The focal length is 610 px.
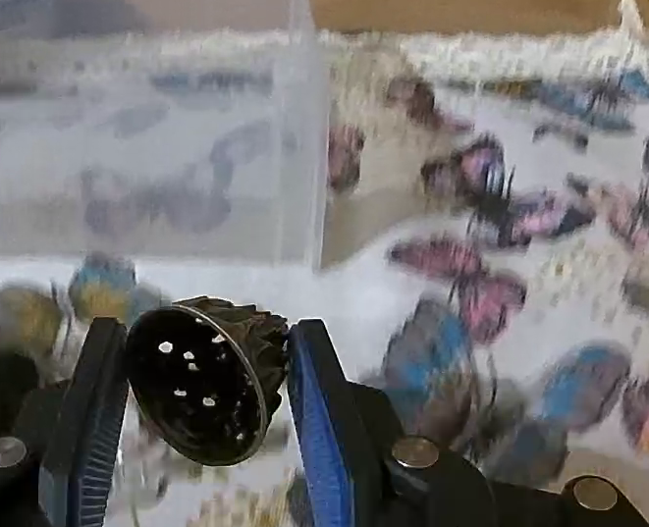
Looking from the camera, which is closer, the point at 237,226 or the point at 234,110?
the point at 234,110

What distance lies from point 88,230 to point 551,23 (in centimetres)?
37.8

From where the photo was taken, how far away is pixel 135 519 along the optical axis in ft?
0.499

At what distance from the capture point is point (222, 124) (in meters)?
0.189

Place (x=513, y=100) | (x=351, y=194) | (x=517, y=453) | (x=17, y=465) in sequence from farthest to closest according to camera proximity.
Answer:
1. (x=513, y=100)
2. (x=351, y=194)
3. (x=517, y=453)
4. (x=17, y=465)

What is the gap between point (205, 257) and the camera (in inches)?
9.05

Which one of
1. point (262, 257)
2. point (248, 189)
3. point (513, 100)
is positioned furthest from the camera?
point (513, 100)

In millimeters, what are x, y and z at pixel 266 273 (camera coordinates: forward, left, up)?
(228, 22, -4)

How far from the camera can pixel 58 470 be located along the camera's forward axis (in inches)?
2.80

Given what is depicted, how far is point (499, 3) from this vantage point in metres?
0.415

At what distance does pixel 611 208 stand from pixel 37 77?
346mm

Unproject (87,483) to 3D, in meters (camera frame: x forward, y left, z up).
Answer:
(0.076, 0.031, -0.032)

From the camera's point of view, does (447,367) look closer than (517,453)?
No

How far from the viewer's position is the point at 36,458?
0.241 feet

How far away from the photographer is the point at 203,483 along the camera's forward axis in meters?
0.163

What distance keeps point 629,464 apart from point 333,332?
109 millimetres

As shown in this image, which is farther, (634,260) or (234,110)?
(634,260)

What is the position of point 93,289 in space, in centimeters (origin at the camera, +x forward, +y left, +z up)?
(21.5, 8.5, -1.1)

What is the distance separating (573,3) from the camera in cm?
41.1

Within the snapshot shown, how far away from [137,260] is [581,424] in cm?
16.9

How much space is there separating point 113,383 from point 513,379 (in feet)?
0.453

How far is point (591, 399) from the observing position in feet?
0.531

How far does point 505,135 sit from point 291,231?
14.6cm
